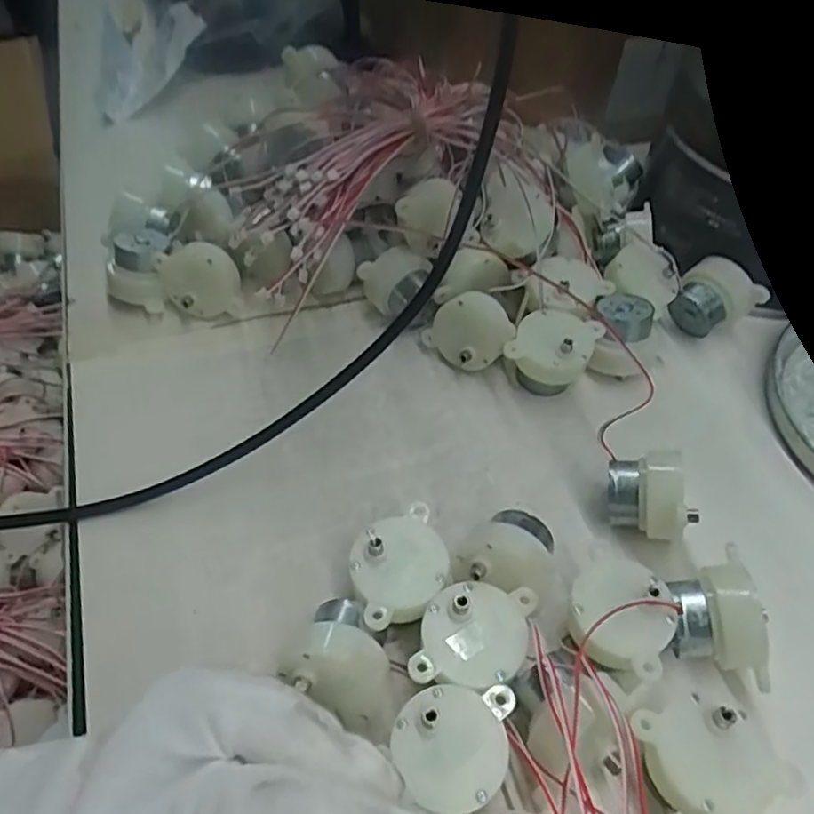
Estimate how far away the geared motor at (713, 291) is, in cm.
30.6
